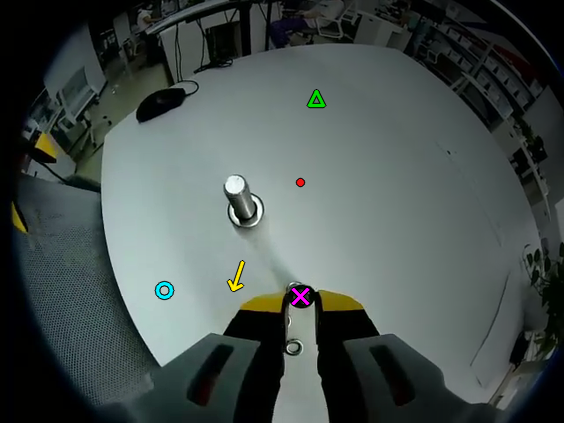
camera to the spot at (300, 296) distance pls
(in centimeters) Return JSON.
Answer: {"value_cm": 12.2}
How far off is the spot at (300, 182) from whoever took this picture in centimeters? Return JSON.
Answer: {"value_cm": 21.1}
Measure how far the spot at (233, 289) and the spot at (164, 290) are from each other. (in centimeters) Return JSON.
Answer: {"value_cm": 8.3}
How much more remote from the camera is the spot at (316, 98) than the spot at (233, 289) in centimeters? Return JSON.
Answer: {"value_cm": 11.3}
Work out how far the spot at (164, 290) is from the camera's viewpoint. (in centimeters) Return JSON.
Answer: {"value_cm": 15.3}
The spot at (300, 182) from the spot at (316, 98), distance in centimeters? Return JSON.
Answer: {"value_cm": 17.7}
